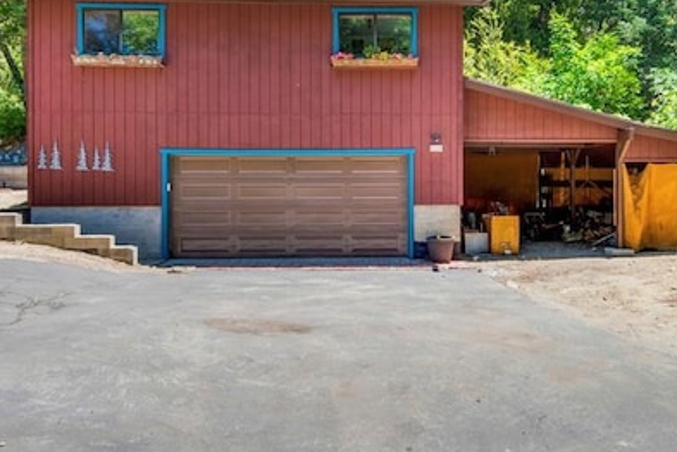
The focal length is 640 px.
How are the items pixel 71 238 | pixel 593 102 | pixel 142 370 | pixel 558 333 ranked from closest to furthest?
pixel 142 370, pixel 558 333, pixel 71 238, pixel 593 102

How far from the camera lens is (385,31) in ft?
38.0

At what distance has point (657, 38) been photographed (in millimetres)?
23284

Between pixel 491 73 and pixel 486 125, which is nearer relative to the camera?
pixel 486 125

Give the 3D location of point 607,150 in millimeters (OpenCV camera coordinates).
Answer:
(6089, -1702, 14019)

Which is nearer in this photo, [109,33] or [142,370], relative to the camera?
[142,370]

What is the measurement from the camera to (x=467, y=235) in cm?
1187

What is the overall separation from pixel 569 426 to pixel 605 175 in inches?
474

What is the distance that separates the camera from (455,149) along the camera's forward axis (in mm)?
11592

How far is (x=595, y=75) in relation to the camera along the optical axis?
59.1 ft

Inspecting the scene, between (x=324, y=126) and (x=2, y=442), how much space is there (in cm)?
889

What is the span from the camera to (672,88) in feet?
58.8

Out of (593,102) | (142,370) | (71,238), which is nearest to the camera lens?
(142,370)

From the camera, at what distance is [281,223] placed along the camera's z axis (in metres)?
11.8

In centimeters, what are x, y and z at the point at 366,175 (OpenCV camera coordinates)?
(52, -92, 1175)

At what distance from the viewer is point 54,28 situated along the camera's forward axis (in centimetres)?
1178

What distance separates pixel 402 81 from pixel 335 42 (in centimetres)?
137

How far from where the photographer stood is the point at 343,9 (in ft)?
37.6

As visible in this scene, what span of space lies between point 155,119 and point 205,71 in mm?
1214

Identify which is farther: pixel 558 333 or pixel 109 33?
pixel 109 33

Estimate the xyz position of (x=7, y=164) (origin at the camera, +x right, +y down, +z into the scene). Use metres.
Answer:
(-9.72, -1.81, 20.36)

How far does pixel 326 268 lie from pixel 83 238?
3743 millimetres

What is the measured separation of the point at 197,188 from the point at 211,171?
1.29 feet
